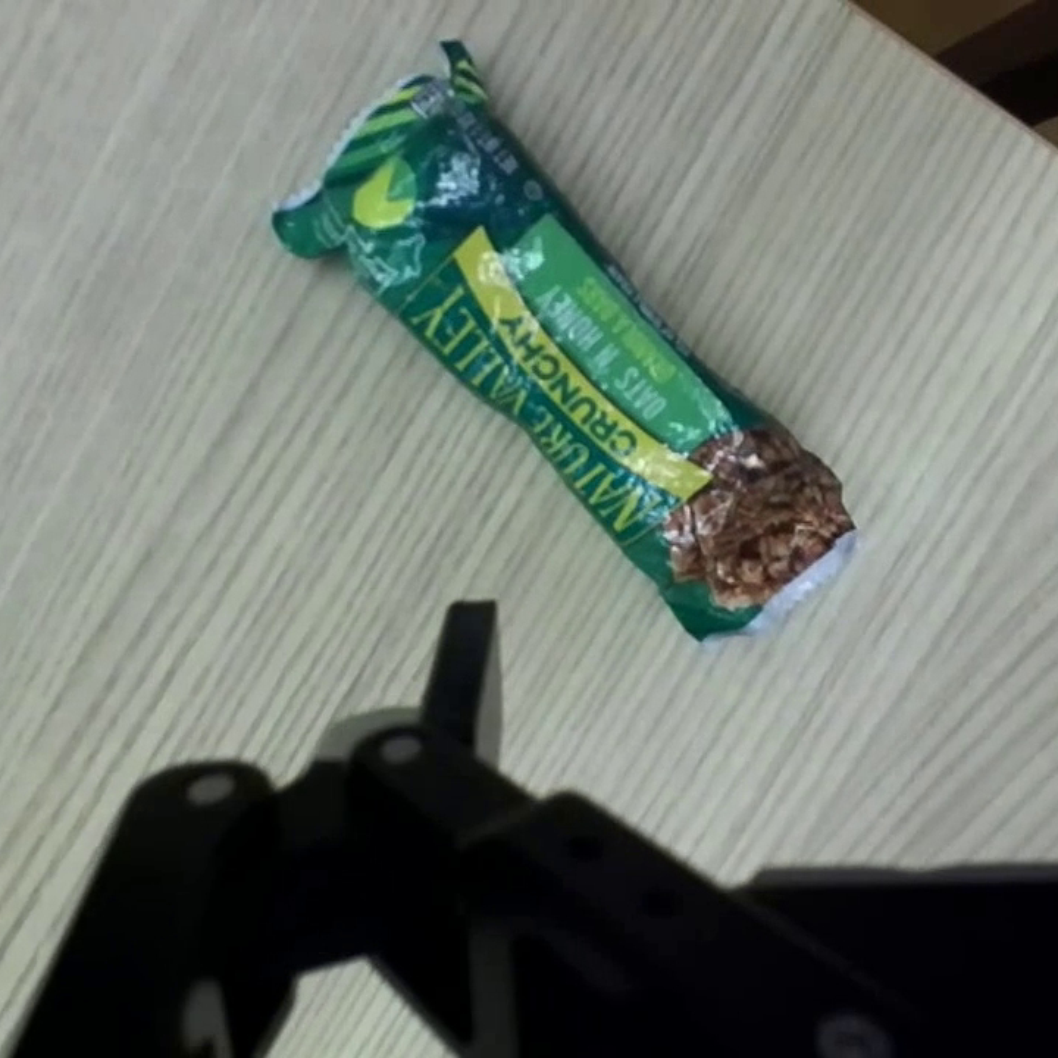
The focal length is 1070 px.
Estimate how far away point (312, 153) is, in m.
0.22
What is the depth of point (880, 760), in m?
0.26
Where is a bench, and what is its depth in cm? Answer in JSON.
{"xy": [78, 587], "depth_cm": 23.4}
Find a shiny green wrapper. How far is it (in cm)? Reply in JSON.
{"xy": [423, 204], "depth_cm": 19.9}
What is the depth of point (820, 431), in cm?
24.1
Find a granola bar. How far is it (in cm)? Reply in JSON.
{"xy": [565, 354], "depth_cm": 20.4}
